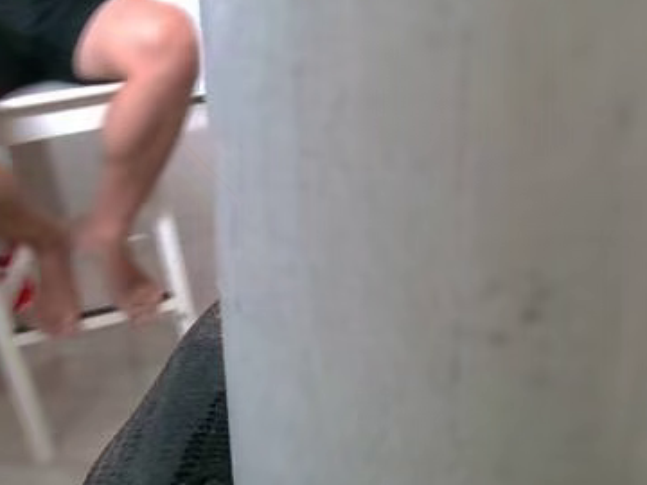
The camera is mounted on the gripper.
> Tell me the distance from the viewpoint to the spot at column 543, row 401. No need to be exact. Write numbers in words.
six centimetres
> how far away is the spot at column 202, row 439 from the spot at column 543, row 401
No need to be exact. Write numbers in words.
three centimetres
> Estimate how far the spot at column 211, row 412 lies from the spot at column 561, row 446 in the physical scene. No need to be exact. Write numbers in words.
three centimetres
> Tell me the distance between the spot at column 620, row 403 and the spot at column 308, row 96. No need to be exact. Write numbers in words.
four centimetres
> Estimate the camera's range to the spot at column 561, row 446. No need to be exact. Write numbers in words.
six centimetres
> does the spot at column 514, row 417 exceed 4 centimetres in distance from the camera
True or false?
true
